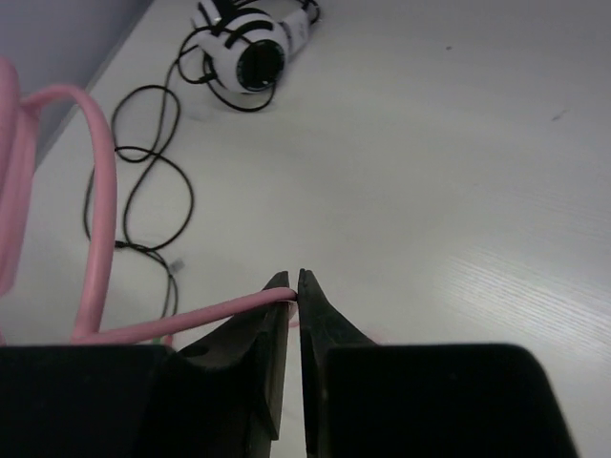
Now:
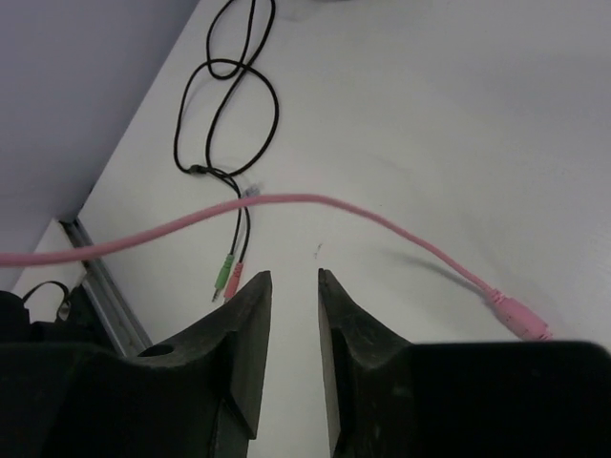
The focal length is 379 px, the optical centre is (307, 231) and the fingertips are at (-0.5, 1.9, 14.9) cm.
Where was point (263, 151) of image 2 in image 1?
[182, 229]
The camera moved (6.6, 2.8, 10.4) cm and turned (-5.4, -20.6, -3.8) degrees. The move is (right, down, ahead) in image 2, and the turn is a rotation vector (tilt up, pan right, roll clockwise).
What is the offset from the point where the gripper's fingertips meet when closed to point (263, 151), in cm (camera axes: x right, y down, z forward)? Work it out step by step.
In image 1: (182, 229)
Lens distortion: small
With the camera's turn undone = (182, 229) rotated by (5.4, 20.6, 3.8) degrees = (324, 190)
Parallax in x = 324 - 263 = 61 px
Pixels from centre = 324 - 307 = 17 px
Depth = (focal length * move right - pixels from centre * move ahead) / parallax = (379 * 6.6 - 17 * 10.4) / 61 = (2501.4 - 176.8) / 61 = 2324.6 / 61 = 38.1 cm
Right of the camera = (x - centre x) * depth / focal length = (263 - 307) * 38.1 / 379 = -4.4 cm
Down from the camera = (y - centre y) * depth / focal length = (151 - 231) * 38.1 / 379 = -8.0 cm
From the fingertips = (right, down, depth) - fingertips = (-4.4, -8.0, 38.1) - (-0.5, 1.9, 14.9) = (-3.9, -9.9, 23.2) cm
Between the fingers? no
